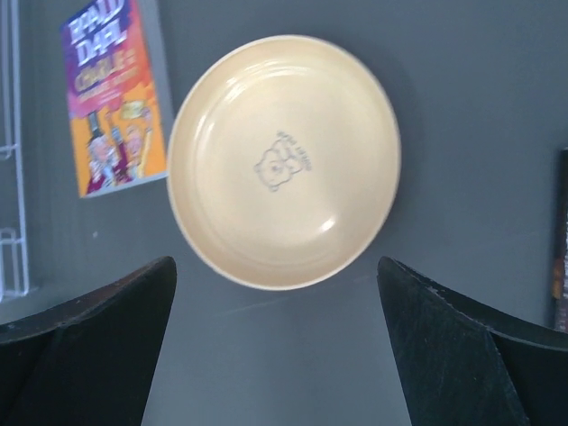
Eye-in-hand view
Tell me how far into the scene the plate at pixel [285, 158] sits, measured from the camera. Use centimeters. 30 cm
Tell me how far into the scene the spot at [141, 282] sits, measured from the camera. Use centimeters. 11 cm
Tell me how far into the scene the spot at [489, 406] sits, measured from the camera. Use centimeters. 7 cm
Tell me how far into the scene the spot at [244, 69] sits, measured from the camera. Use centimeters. 29 cm
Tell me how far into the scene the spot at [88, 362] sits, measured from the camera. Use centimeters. 8 cm
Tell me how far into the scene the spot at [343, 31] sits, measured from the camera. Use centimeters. 28 cm
